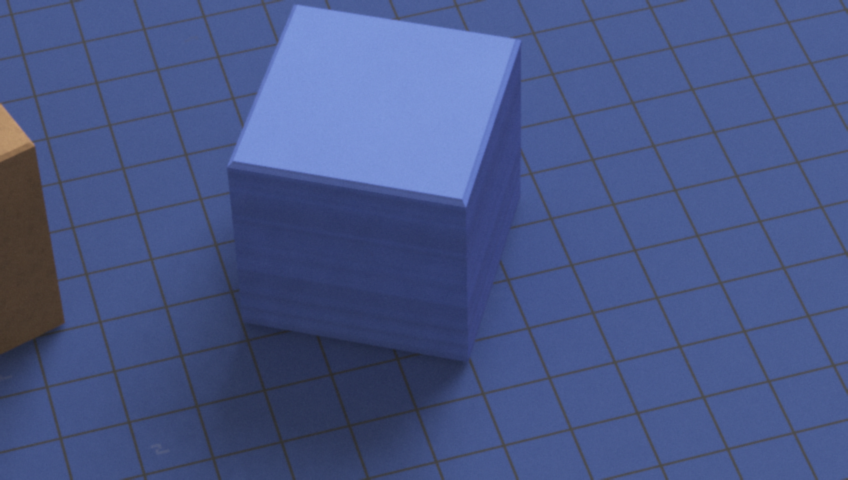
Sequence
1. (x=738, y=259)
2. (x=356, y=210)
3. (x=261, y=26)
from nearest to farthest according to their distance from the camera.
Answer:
(x=356, y=210) < (x=738, y=259) < (x=261, y=26)

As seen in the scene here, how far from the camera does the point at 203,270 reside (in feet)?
2.064

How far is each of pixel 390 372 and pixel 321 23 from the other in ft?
0.244

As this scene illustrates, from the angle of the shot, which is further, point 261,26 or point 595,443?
point 261,26

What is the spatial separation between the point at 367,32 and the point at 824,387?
12.0cm

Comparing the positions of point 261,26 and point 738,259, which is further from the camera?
point 261,26

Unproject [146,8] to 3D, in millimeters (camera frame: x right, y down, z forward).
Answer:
(-65, -54, 686)

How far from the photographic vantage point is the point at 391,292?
0.598 metres

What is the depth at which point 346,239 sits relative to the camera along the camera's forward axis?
23.22 inches

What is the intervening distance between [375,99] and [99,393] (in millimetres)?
84

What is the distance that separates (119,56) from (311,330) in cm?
9.9

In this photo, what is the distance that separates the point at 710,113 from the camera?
658mm

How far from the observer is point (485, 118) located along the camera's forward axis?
589mm

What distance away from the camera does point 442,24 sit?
68.0 cm

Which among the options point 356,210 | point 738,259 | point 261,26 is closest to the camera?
point 356,210

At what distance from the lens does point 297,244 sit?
23.41 inches

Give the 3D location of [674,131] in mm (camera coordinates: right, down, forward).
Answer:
(56, -24, 655)

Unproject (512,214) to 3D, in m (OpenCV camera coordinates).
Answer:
(0.019, -0.006, 0.634)

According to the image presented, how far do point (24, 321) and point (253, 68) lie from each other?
0.094 meters

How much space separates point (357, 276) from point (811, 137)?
0.389 ft

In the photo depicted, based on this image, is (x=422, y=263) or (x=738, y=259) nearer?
(x=422, y=263)

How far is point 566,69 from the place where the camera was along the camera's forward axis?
669mm

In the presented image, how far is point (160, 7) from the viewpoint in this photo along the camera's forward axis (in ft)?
2.252
